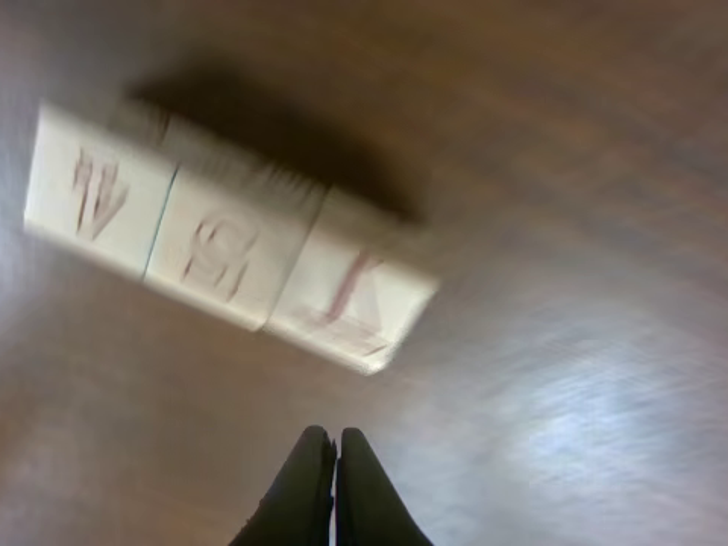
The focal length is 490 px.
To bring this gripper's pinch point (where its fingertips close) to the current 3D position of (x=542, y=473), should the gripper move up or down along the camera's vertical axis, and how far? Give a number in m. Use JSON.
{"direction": "down", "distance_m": 0.032}

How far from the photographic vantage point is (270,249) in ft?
0.34

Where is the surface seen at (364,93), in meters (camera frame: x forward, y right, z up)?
(0.118, 0.000, 0.043)

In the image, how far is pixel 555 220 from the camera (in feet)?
0.43

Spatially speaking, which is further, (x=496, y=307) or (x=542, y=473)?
(x=542, y=473)

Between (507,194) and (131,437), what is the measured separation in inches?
5.87

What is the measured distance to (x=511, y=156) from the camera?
0.12 m

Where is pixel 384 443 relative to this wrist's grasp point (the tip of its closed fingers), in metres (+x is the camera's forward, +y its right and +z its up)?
(0.070, 0.013, -0.022)

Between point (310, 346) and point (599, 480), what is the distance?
106 mm

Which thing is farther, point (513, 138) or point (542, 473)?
point (542, 473)

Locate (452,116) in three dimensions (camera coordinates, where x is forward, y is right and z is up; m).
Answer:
(0.120, 0.021, 0.038)

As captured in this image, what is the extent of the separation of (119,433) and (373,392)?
0.307 feet

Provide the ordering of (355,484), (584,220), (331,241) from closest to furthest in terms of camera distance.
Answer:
(355,484)
(331,241)
(584,220)

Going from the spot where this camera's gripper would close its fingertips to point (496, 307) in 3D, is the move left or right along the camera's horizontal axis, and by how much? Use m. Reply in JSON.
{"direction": "right", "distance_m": 0.044}

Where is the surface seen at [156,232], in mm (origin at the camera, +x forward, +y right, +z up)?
(103, -45, 9)

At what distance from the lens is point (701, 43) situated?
0.11 metres

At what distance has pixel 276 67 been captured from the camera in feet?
0.38

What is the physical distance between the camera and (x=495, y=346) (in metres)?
0.15

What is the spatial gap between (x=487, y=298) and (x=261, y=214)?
0.07 m

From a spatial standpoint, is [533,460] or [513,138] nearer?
[513,138]

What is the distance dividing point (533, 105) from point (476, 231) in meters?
0.03

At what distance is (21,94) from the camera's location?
0.12 meters

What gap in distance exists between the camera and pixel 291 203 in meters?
0.10

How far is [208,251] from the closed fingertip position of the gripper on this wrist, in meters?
0.05

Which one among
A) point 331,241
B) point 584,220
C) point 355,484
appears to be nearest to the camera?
point 355,484

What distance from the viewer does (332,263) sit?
10.4cm

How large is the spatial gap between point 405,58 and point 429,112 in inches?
0.54
